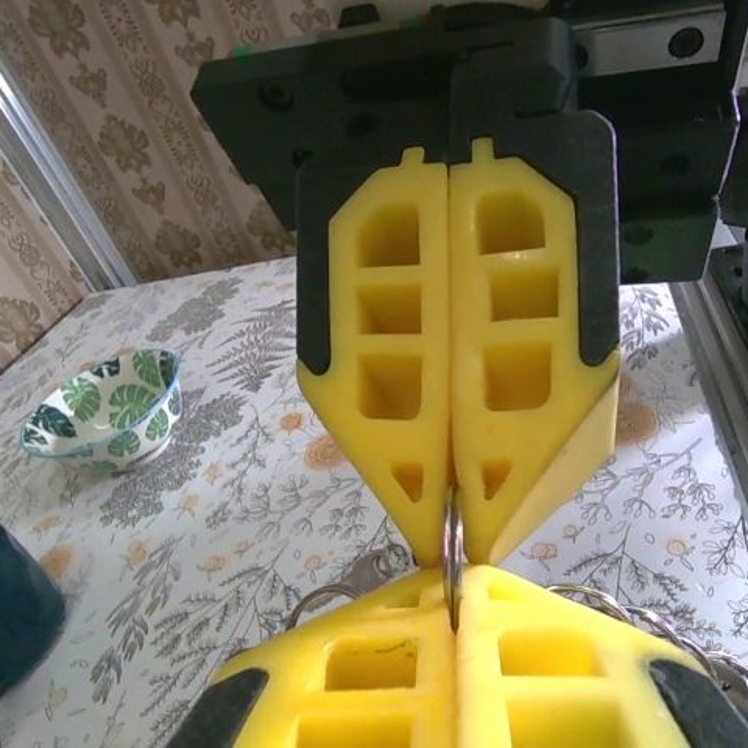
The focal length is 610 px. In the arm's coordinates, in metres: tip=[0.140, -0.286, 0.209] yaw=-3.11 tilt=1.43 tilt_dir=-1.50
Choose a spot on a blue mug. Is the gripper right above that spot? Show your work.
Blue mug: at (2, 603)
Where the gripper would land: (457, 597)
Error right in the image ≈ -0.285 m
Error up in the image ≈ 0.136 m
Image right, in the arm's axes = (cos(yaw), sin(yaw)) = (cos(-3.11), sin(-3.11)) = (-1.000, -0.032)
Image up, in the arm's axes = (-sin(yaw), cos(yaw)) = (0.032, -1.000)
Move = error right * image right + error up * image up = -0.285 * (-1.000, -0.032) + 0.136 * (0.032, -1.000) = (0.289, -0.127) m
New position = tip + move = (0.140, -0.286) + (0.289, -0.127) = (0.429, -0.413) m
Length of the move = sqrt(0.289^2 + (-0.127)^2) = 0.316 m
Lined up (within 0.02 m)? 0.316 >= 0.02, so no
